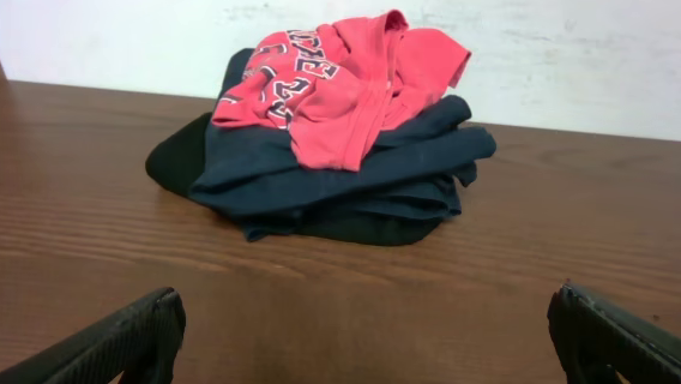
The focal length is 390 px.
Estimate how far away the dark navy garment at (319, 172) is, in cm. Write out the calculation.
True span ≈ 26.4 cm
Edges: (191, 188), (493, 151)
Apparent span = √((493 − 191)² + (188 − 151)²) = 304 px
Distance from the camera = focal length × true span ÷ apparent span = 390 × 26.4 ÷ 304 = 33.9 cm
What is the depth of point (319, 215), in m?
0.351
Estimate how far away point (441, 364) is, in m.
0.265
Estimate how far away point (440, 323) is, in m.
0.294
